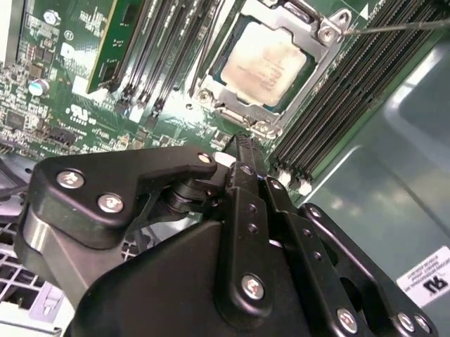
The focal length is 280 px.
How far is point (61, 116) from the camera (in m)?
0.192
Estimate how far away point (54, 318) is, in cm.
19.5
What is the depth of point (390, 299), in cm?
8.5
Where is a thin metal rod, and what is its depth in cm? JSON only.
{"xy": [408, 26], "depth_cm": 12.5}
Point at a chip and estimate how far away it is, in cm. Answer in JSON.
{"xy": [264, 63], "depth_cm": 17.0}
